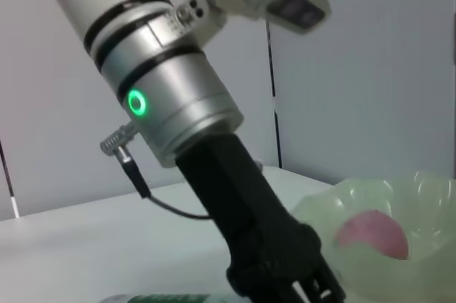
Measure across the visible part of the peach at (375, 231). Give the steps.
Actual size ≈ 5.6 cm
Opposite edges: (343, 224), (406, 239)
Size in the image = √((406 − 343)² + (239 − 224)²) = 65 px
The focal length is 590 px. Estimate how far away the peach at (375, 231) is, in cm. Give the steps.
Depth = focal length × actual size ÷ size in the image = 590 × 5.6 ÷ 65 = 50.8 cm
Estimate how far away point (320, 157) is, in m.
0.85
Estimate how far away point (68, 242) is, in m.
0.69
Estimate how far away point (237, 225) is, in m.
0.29
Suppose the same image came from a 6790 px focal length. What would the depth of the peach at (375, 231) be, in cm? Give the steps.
Depth = focal length × actual size ÷ size in the image = 6790 × 5.6 ÷ 65 = 585.0 cm
